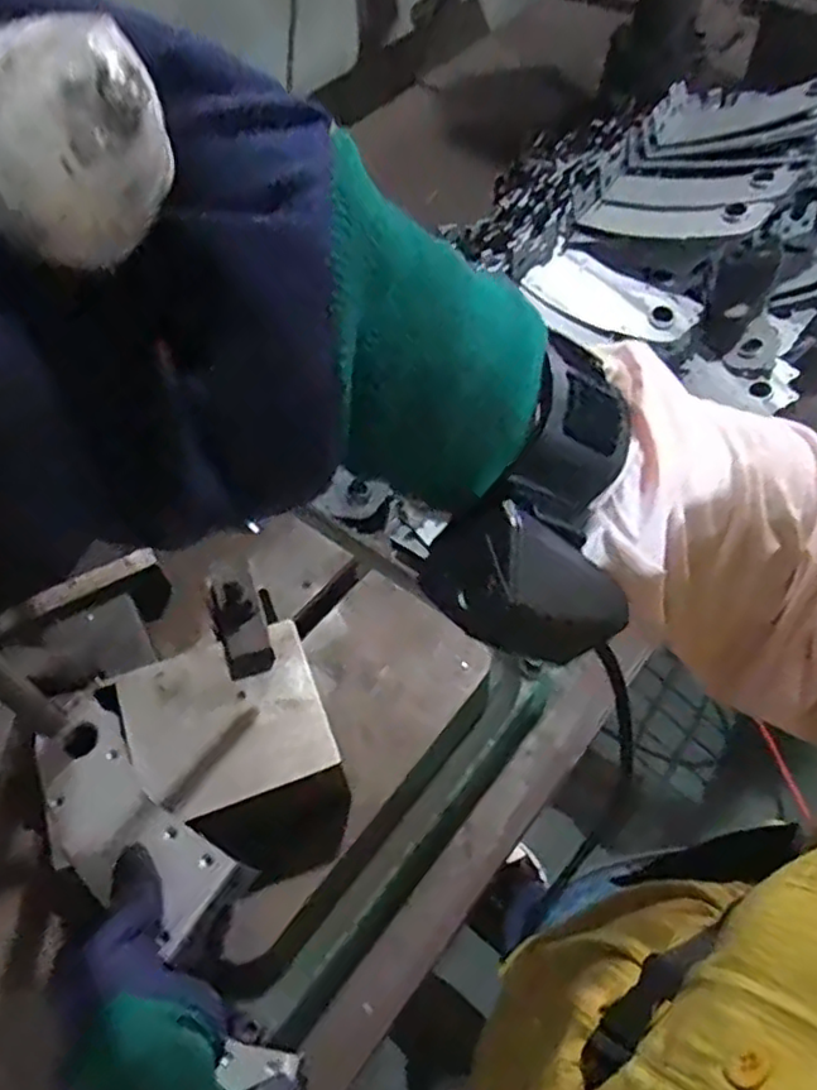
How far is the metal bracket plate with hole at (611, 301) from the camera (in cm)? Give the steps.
Edge pixels: (530, 270), (693, 327)
Physical span ≈ 17.5 cm
Span in pixels = sqrt((693 - 530)^2 + (327 - 270)^2) = 173 px
Focal length ≈ 770 px
Depth = focal length * physical span / span in pixels = 770 * 17.5 / 173 = 77.9 cm
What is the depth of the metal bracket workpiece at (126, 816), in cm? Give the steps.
Edge pixels: (36, 739), (193, 928)
Physical span ≈ 15.2 cm
Span in pixels = sqrt((193 - 36)^2 + (928 - 739)^2) = 246 px
Depth = focal length * physical span / span in pixels = 770 * 15.2 / 246 = 47.6 cm
